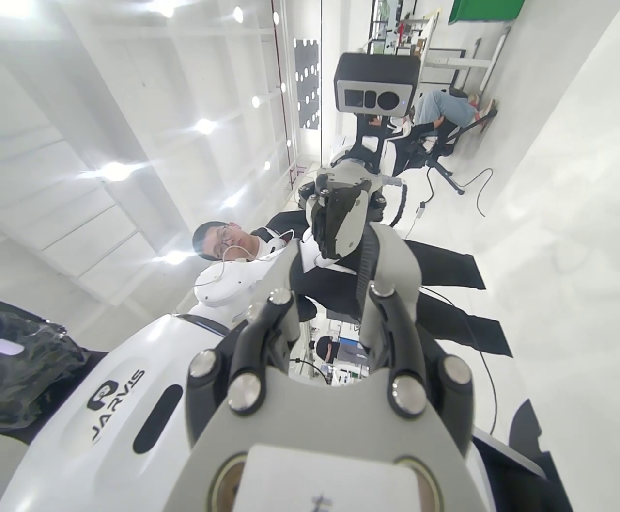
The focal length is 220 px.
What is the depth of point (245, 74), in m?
4.651
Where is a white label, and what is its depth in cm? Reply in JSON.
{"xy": [281, 479], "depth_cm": 4.4}
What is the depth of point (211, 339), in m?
0.365
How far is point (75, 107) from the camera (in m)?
2.621
